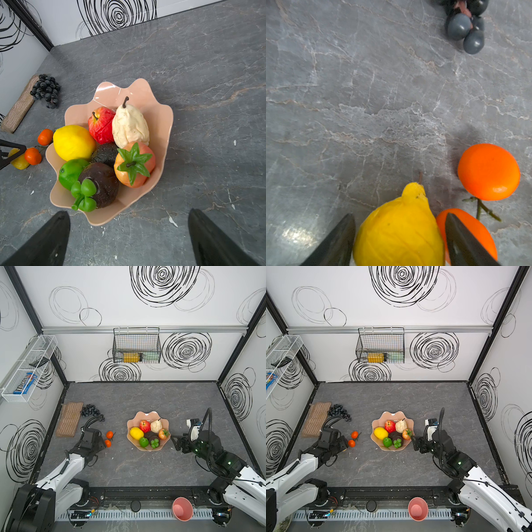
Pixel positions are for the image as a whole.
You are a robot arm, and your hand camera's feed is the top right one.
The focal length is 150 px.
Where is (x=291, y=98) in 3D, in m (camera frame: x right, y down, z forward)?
(-0.078, -0.023, 0.110)

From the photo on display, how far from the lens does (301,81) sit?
0.370ft

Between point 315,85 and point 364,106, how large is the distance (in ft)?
0.127

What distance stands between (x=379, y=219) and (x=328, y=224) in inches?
2.00

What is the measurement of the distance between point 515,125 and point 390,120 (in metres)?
0.141

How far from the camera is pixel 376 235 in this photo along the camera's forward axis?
0.076 m

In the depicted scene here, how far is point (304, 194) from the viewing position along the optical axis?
0.105 meters

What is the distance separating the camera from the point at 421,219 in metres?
0.083

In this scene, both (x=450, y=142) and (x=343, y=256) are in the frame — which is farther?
(x=450, y=142)

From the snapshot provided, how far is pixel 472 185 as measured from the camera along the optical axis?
11.4 centimetres

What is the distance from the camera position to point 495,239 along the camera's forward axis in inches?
5.51

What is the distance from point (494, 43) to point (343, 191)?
21.1 centimetres

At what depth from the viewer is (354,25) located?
0.421 feet

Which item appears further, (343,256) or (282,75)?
(282,75)

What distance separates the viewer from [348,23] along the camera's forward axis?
0.418 ft

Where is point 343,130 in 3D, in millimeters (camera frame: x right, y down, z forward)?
(-43, -2, 116)

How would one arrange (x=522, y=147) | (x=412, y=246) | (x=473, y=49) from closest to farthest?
(x=412, y=246) < (x=473, y=49) < (x=522, y=147)

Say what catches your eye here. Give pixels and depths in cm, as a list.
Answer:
- small yellow lemon [397,232]: 7.6 cm
